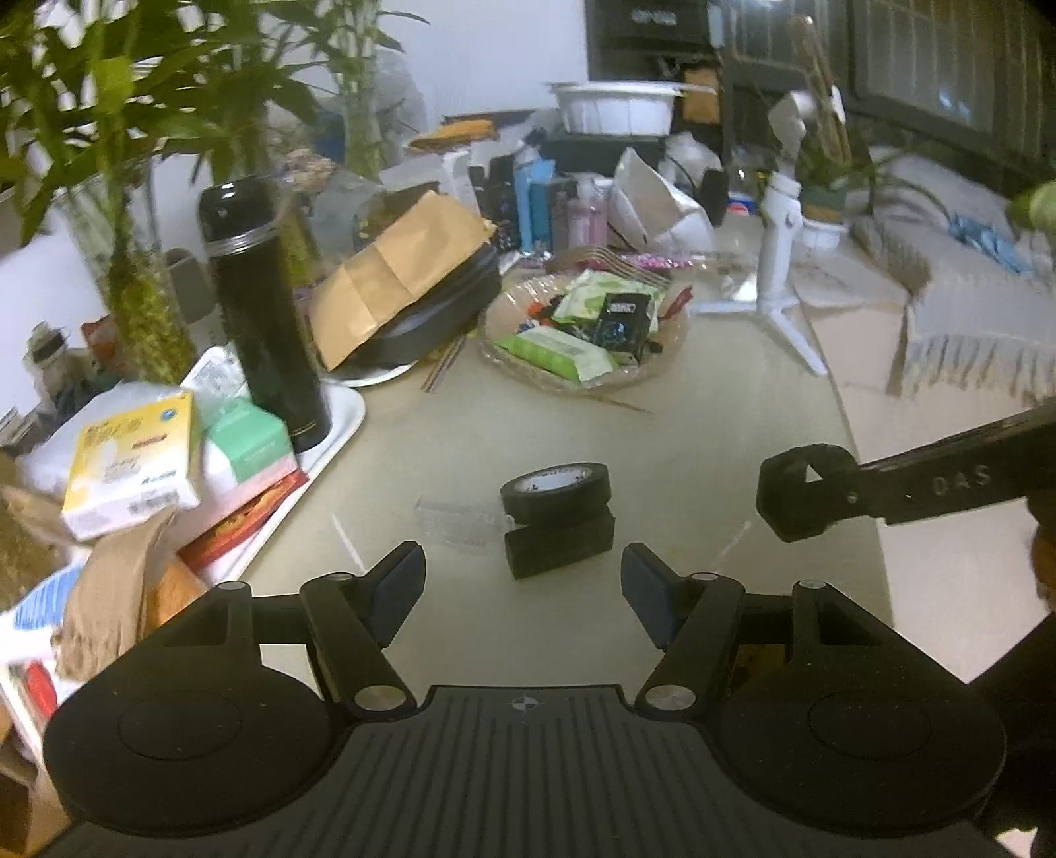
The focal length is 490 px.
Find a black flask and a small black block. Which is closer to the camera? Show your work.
Black flask: pixel (264, 317), depth ≈ 33.9 cm
Small black block: pixel (560, 544), depth ≈ 29.8 cm
Compare the depths: 29.8 < 33.9
Closer: small black block
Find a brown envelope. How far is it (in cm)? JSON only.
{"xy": [396, 277], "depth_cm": 44.6}
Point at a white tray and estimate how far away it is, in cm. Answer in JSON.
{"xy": [343, 422], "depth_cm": 43.4}
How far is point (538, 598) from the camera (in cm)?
29.5
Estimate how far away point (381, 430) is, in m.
0.437
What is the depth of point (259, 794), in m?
0.039
